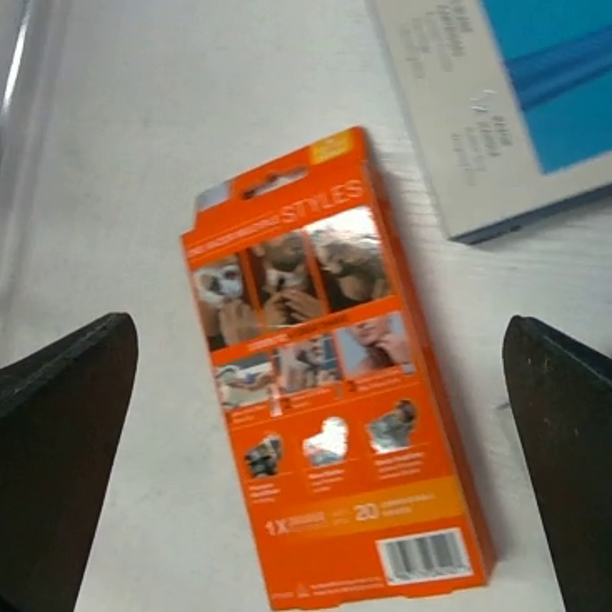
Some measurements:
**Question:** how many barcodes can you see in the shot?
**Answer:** one

**Question:** What's your best estimate of how long the orange box at pixel [332, 414] is? Tell me briefly.
**Answer:** Around 19.3 cm, longest side.

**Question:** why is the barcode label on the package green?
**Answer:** It isn't green, the barcode is on a white label.

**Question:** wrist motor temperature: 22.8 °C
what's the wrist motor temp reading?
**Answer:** 22.8 °C

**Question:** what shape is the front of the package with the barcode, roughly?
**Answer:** a tall rectangle

